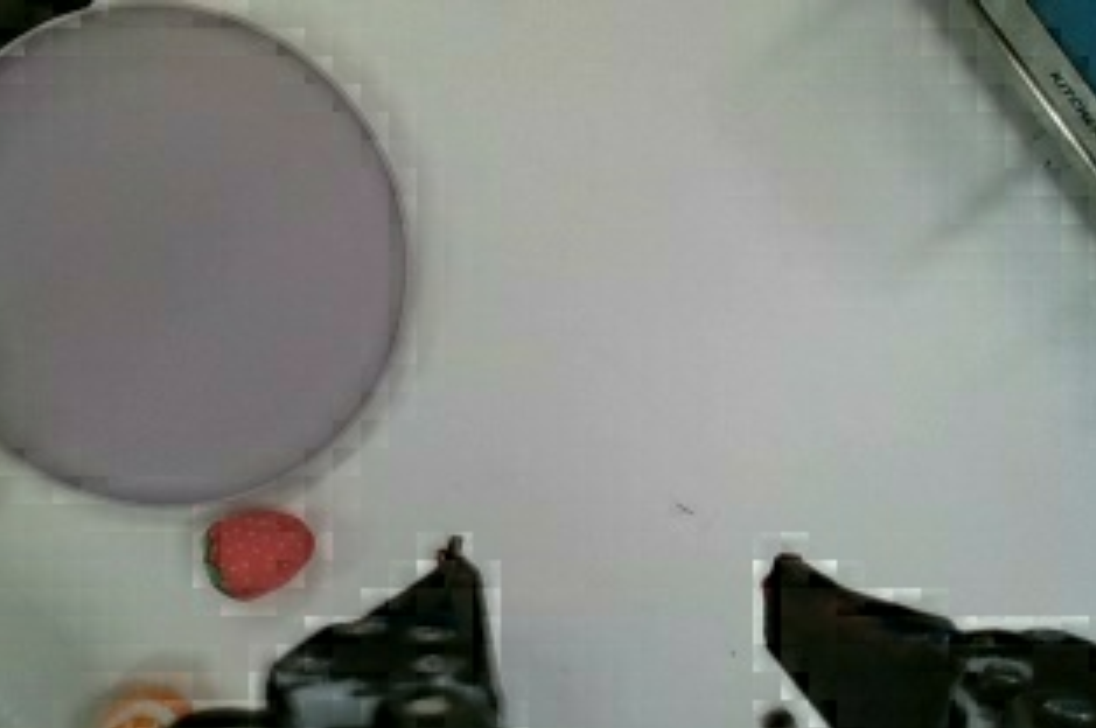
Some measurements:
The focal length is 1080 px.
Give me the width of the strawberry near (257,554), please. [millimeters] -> Just about 50 mm.
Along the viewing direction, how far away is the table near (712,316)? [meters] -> Somewhere near 0.511 m.
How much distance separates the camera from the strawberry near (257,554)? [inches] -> The strawberry near (257,554) sits about 19.2 in away.
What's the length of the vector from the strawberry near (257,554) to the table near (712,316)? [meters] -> My estimate is 0.240 m.
